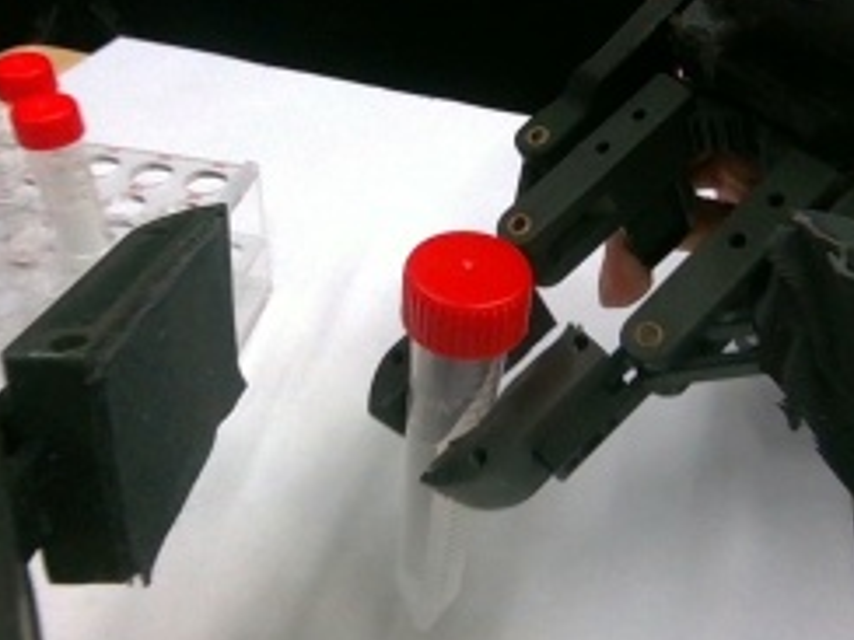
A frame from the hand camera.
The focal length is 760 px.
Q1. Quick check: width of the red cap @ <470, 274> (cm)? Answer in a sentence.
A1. In reality, the red cap @ <470, 274> is 2.0 cm wide.

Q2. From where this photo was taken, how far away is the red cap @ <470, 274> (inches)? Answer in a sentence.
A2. The camera is separated from the red cap @ <470, 274> by 4.9 in.

